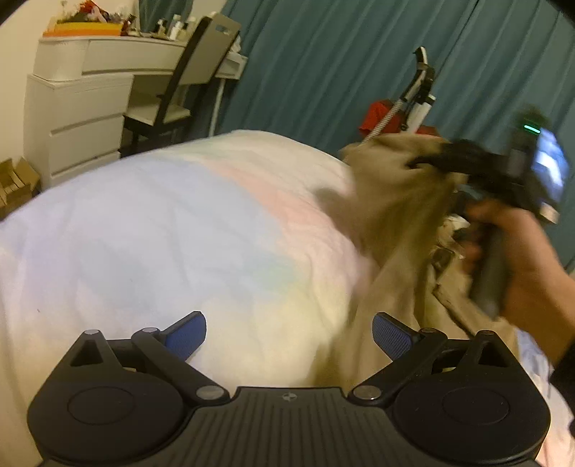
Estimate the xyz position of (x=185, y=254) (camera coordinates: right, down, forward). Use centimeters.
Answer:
(-10.3, 0.5, 23.9)

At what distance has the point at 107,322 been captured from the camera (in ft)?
0.507

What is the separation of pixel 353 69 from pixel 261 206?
4.741ft

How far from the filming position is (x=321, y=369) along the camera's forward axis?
217mm

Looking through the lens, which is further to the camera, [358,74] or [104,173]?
[358,74]

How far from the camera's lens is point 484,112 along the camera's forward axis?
111.2cm

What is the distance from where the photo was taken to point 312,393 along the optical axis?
0.061 m

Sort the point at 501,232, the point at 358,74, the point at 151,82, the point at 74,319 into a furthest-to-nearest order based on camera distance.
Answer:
the point at 358,74, the point at 151,82, the point at 501,232, the point at 74,319

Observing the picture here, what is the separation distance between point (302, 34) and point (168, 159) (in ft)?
5.112

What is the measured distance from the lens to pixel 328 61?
1320 millimetres

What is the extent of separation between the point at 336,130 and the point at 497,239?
1517 mm

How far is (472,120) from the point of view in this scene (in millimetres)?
1168

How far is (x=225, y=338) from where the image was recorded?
19.9 centimetres

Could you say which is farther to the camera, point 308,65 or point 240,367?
point 308,65

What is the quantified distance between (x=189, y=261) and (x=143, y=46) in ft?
3.408

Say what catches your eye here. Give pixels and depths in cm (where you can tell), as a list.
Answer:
- tan garment (392, 216)
- white dresser (79, 119)
- pale bedspread (162, 234): 24.1 cm
- chair (205, 59): 94.8 cm

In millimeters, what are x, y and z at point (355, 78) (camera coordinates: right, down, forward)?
(359, -1015, 1321)

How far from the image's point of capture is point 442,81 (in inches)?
44.57
